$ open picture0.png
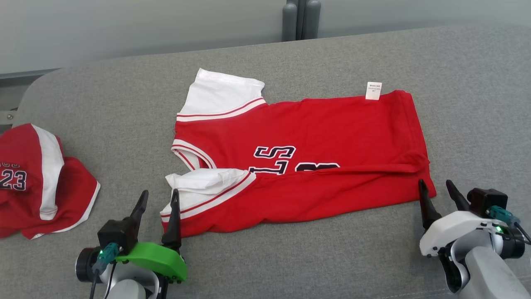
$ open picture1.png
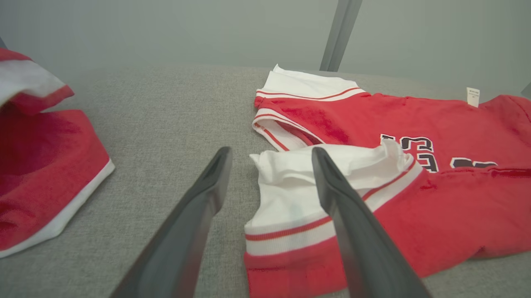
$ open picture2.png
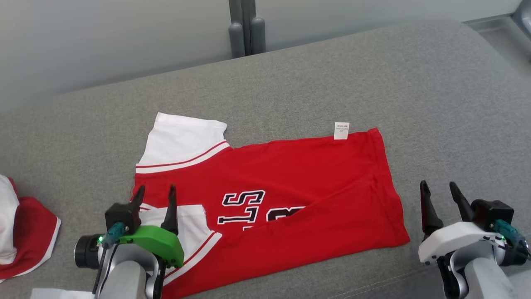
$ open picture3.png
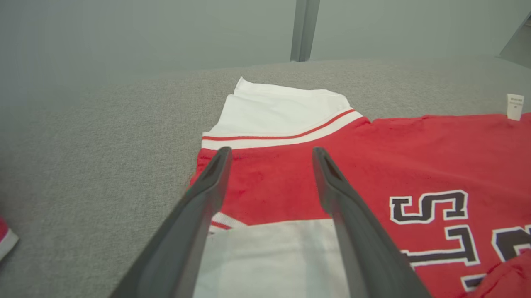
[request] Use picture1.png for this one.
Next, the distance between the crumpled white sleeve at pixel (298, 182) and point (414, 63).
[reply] About 84.3 centimetres.
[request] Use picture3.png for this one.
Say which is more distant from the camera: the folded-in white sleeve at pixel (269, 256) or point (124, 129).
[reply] Point (124, 129).
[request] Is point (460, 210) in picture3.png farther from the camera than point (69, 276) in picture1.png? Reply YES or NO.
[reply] YES.
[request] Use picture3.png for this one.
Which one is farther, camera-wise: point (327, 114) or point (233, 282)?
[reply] Point (327, 114).
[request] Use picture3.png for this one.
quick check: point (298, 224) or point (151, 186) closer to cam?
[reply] Point (298, 224).
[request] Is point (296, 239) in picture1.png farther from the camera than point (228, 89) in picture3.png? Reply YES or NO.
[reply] NO.
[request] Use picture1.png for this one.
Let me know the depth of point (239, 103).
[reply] About 25.8 centimetres.
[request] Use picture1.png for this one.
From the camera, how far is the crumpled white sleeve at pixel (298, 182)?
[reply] About 14.4 centimetres.
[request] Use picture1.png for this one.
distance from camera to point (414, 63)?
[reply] About 72.1 centimetres.
